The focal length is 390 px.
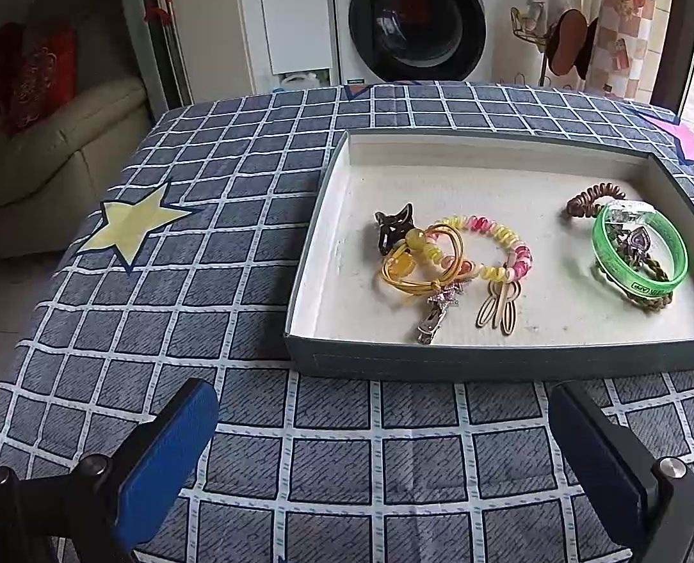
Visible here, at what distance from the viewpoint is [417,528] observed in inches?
5.70

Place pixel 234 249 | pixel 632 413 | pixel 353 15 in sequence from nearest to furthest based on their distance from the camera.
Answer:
pixel 632 413 → pixel 234 249 → pixel 353 15

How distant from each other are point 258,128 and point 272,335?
11.39 inches

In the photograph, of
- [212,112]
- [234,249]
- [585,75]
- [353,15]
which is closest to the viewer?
[234,249]

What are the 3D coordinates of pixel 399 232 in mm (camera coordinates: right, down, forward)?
(34, -32, 253)

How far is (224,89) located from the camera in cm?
107.5

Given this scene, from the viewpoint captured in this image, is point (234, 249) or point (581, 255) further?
point (234, 249)

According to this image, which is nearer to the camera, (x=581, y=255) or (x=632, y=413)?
(x=632, y=413)

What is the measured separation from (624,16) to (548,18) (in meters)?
0.344

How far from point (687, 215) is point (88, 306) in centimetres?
47.6

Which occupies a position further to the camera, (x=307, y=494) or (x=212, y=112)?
(x=212, y=112)

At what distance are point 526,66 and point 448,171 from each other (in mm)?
1319

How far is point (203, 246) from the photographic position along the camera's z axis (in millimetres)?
287

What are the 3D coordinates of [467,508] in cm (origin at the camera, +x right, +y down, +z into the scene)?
(5.1, 10.1, 14.8)

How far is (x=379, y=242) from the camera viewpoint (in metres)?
0.255

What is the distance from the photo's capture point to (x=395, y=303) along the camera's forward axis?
0.229m

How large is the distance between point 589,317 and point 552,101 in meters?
0.360

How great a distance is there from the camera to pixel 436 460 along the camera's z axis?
16.6 cm

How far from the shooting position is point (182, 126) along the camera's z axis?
45.2 cm

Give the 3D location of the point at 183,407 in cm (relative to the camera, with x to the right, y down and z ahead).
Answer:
(-4.2, 3.2, 9.2)

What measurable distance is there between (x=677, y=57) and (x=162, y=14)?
5.057 ft

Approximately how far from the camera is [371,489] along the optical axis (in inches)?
6.36

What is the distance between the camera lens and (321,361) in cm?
19.0
